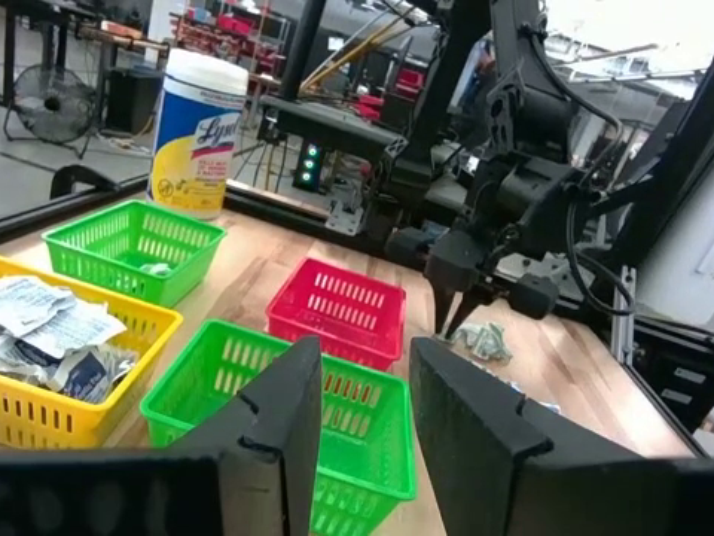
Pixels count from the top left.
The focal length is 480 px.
Which sits further from the lens, point [23, 103] or point [496, 151]? Return JSON.
Answer: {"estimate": "point [23, 103]"}
Compute the norm of the vector from point [628, 39] to point [310, 243]. In m, please. Return JSON.
Answer: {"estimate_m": 4.36}
Is point [668, 305] or is point [310, 243] the farther one from the camera? Return JSON.
Answer: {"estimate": "point [668, 305]"}
point [91, 39] vs point [570, 377], which is further away
Return JSON.
Answer: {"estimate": "point [91, 39]"}
How much distance lies between point [496, 151] and point [570, 377], point to point in m? Return JSON.
Answer: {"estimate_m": 0.30}
How far away does point [628, 39] sit from the point where this was shot in m? Return JSON.
Answer: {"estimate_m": 4.02}
Give an estimate of the distance between point [23, 103] and point [668, 305]. In m, please. Return JSON.
Answer: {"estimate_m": 5.18}
